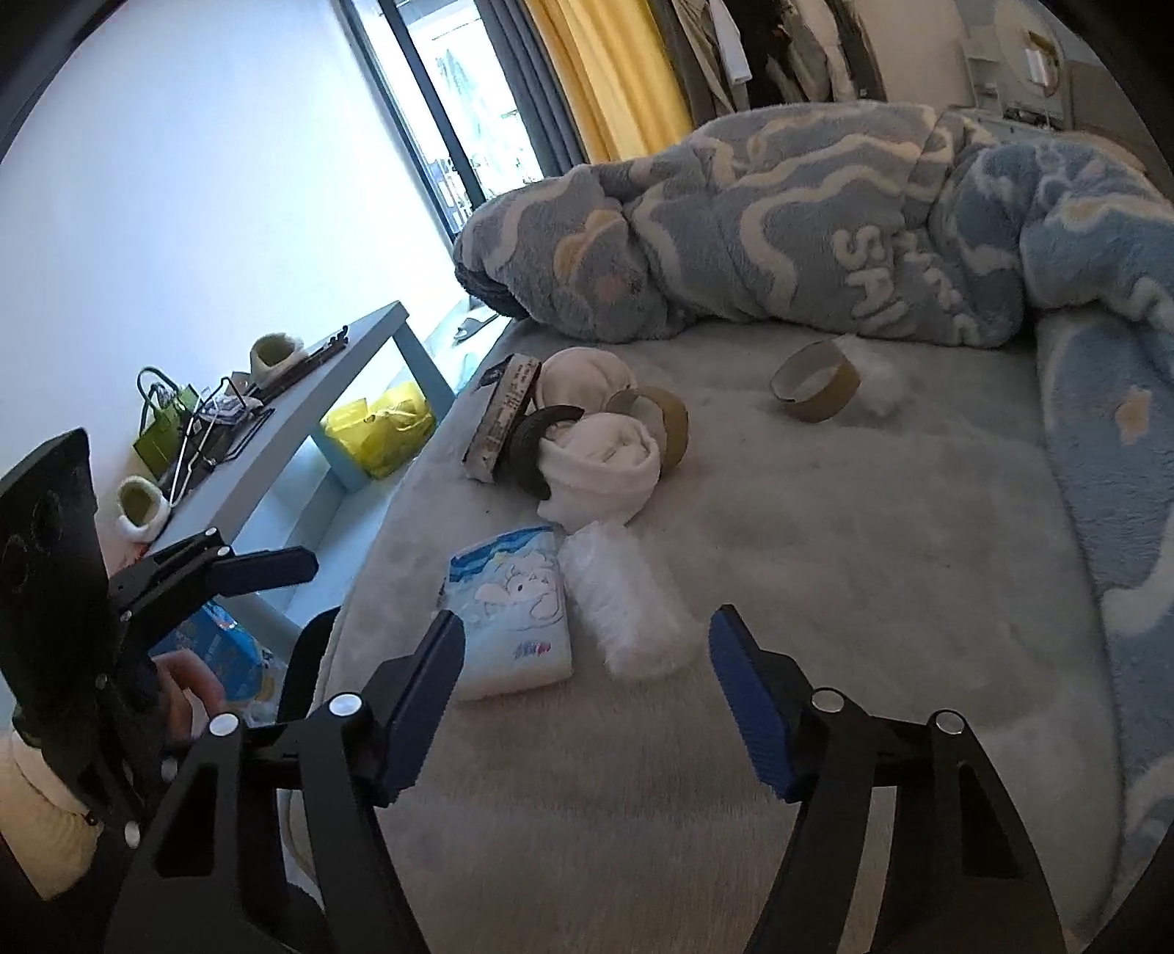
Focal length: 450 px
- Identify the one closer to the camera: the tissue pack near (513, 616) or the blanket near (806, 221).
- Should be the tissue pack.
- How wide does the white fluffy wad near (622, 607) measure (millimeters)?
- 35 millimeters
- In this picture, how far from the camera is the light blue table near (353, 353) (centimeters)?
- Looks like 70.7 centimeters.
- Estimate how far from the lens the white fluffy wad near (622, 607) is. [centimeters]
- I'd say 14.8 centimeters.
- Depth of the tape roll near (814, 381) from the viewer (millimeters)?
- Maybe 234 millimeters.
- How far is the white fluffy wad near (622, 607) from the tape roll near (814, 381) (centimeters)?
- Close to 18.2 centimeters.
